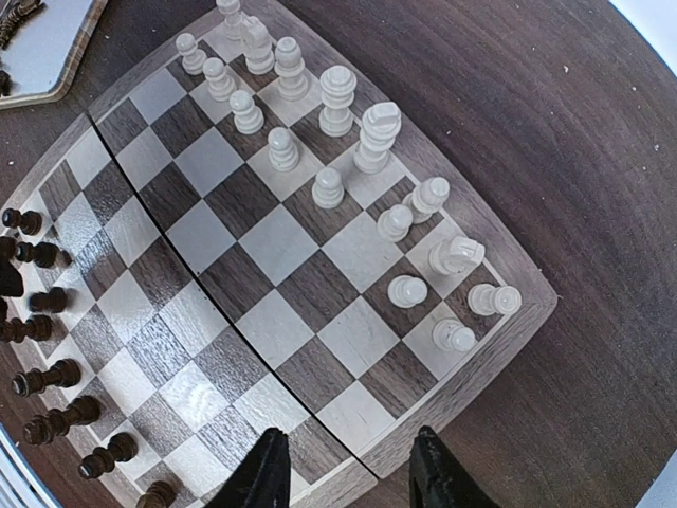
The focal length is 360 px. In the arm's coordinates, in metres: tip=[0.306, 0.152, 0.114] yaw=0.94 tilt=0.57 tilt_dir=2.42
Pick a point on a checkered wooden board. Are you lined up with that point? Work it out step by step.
Checkered wooden board: at (297, 272)
Spot straight below the gripper: (341, 385)
Offset right in the image ≈ -0.020 m
Offset up in the image ≈ 0.057 m
Image right, in the arm's axes = (cos(yaw), sin(yaw)) = (cos(0.94), sin(0.94)) = (0.590, 0.808)
Image up, in the arm's axes = (-sin(yaw), cos(yaw)) = (-0.808, 0.590)
Move = offset right · image right + offset up · image up = -0.020 · (0.590, 0.808) + 0.057 · (-0.808, 0.590) = (-0.058, 0.017) m
Target = tip + move = (0.306, 0.152) + (-0.058, 0.017) = (0.248, 0.169) m
Distance to move = √((-0.058)² + 0.017²) = 0.060 m
Lined up (within 0.02 m)? 0.060 ≥ 0.02, so no
